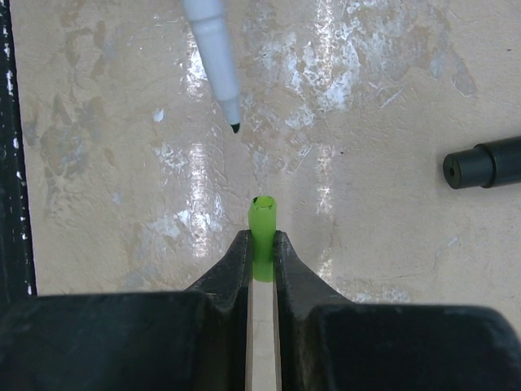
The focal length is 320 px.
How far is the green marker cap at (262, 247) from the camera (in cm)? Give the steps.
Real size ~ 3.9 cm
Edge pixels: (262, 195), (262, 281)
Size in the image = 281 - 195 = 86 px
Depth = focal length * real size / size in the image = 320 * 3.9 / 86 = 14.5 cm
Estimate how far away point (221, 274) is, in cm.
9.1
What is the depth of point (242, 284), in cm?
8.4
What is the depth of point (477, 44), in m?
0.222
